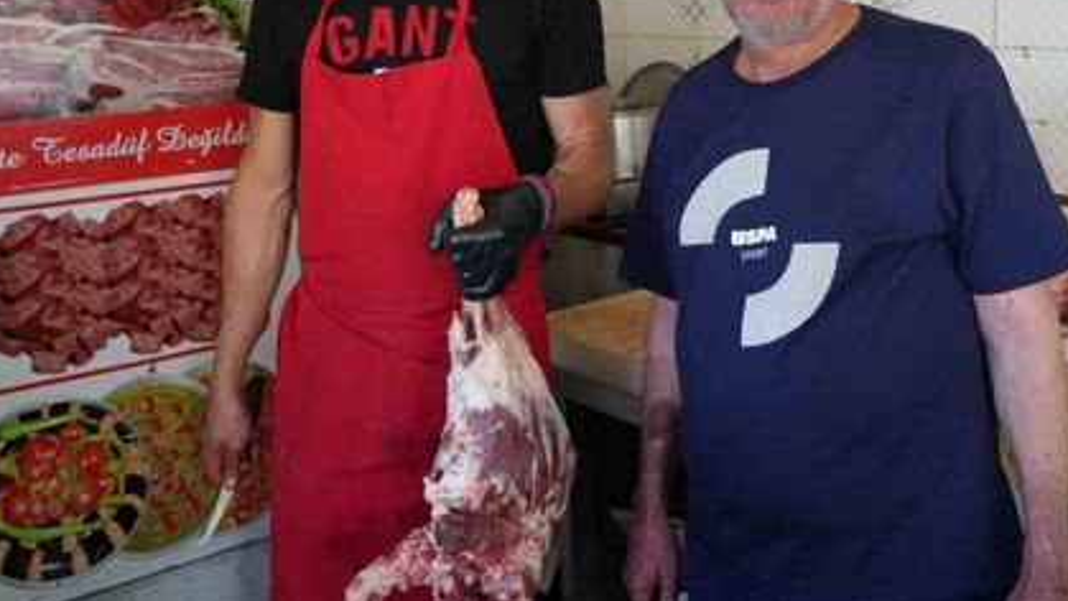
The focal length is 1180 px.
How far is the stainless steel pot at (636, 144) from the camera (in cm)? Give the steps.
Edge pixels: (633, 107), (636, 180)
True span: about 19.9 cm
Apparent span = sqrt((636 - 633)^2 + (180 - 107)^2) = 73 px
Distance = focal length * true span / apparent span = 1180 * 19.9 / 73 = 321.7 cm
